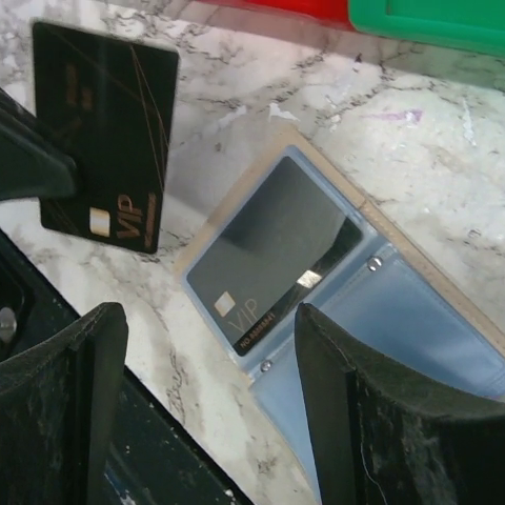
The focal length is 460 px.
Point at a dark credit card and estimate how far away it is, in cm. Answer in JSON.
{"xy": [105, 78], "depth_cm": 16.1}
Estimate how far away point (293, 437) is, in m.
0.20
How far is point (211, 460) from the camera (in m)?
0.24
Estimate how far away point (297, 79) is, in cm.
22.2
